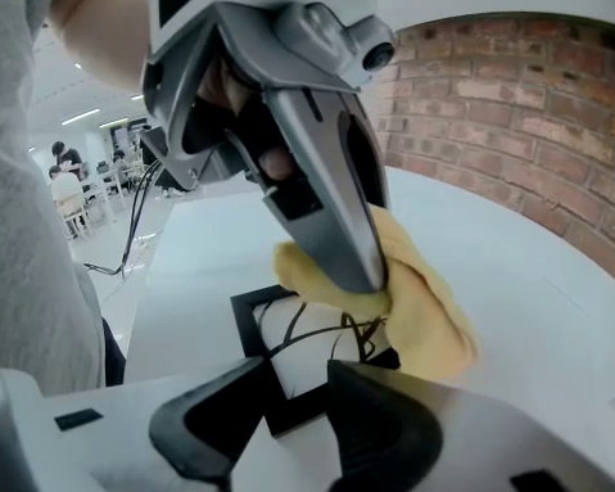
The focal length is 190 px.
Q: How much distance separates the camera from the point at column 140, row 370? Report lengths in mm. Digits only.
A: 98
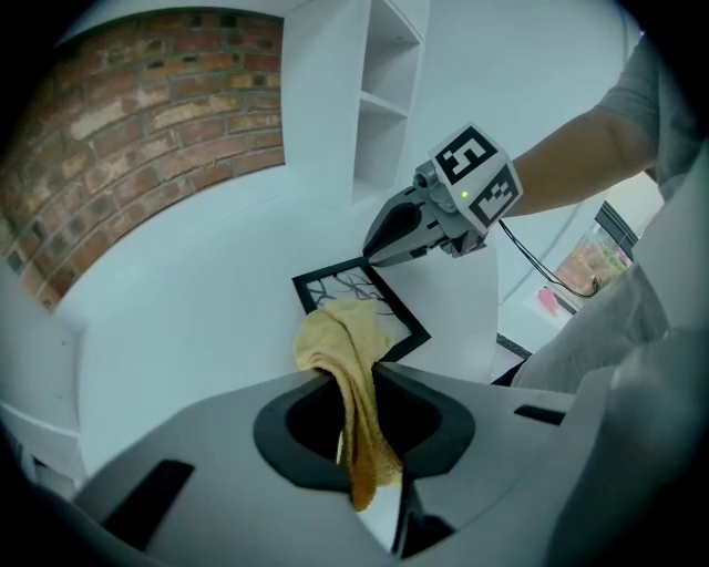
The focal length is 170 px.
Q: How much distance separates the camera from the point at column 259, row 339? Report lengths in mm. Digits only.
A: 160
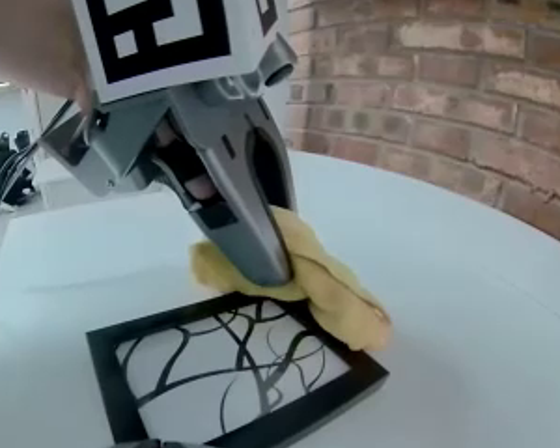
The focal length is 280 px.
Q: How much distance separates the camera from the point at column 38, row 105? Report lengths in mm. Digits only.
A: 1573
